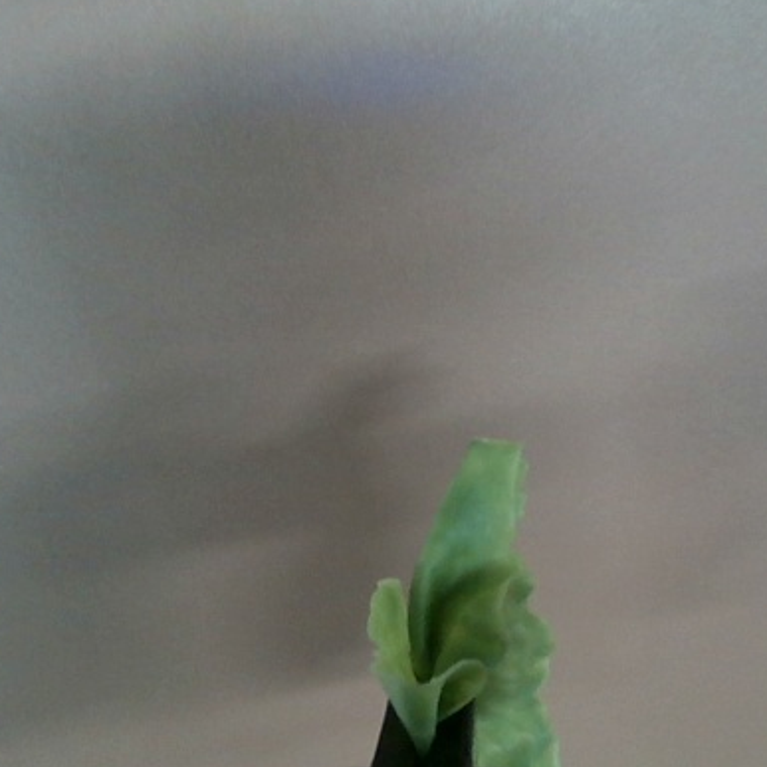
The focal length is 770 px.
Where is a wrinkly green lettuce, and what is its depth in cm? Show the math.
Position in the image: (458, 639)
Edges: (374, 643), (543, 623)
Size in the image = sqrt((543 - 374)^2 + (643 - 623)^2) = 170 px
Actual size ≈ 3.5 cm
Distance = focal length * actual size / size in the image = 770 * 3.5 / 170 = 15.9 cm
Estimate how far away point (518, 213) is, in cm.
22.5
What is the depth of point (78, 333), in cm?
23.6
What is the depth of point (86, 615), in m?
0.291
